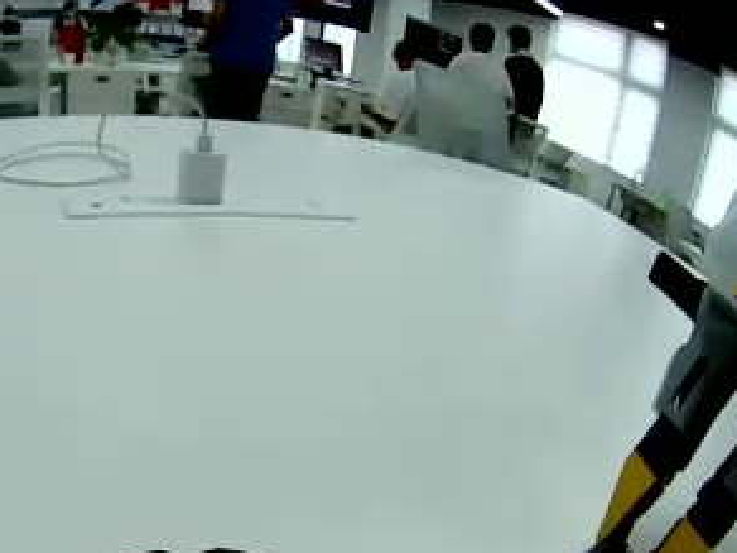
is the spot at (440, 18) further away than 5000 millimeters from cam yes
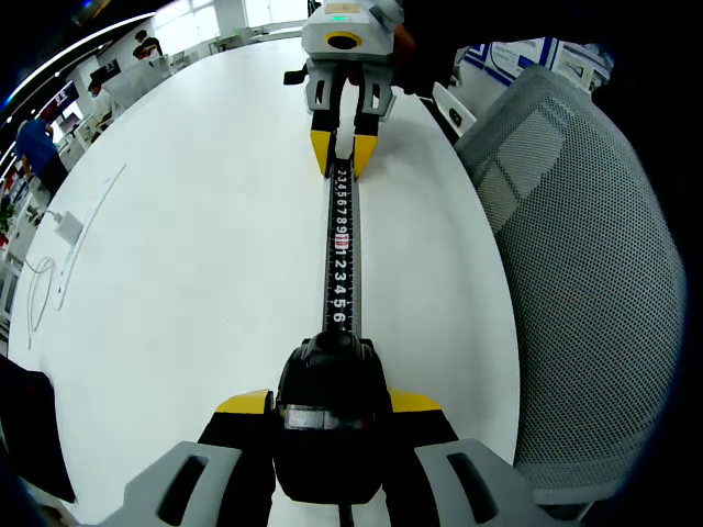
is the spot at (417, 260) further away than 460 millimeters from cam no
